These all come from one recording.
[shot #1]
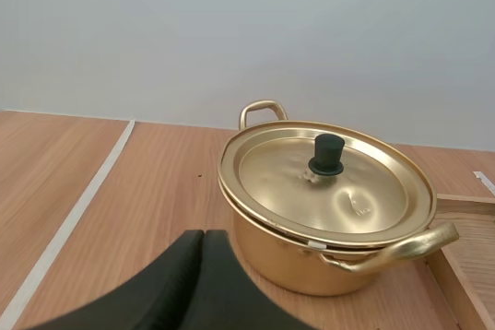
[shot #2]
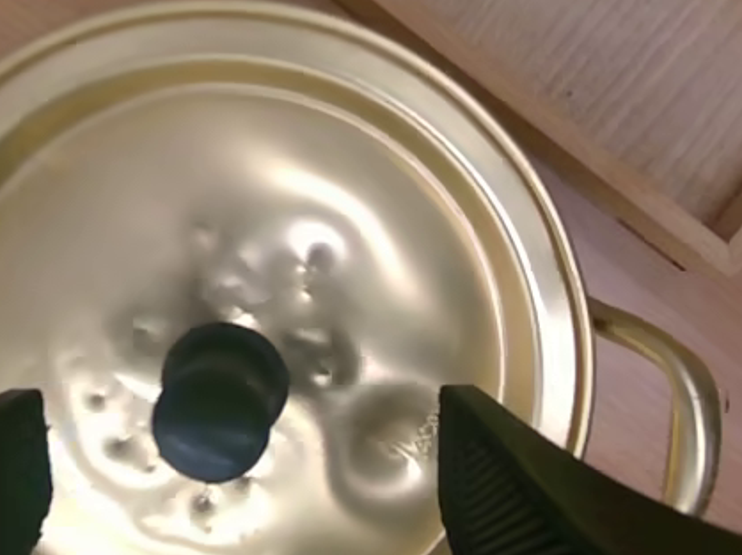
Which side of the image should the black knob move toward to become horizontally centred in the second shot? right
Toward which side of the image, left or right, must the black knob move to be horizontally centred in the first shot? left
